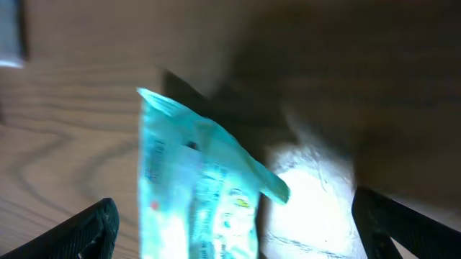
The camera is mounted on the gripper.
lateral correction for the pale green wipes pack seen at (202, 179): 10 millimeters left
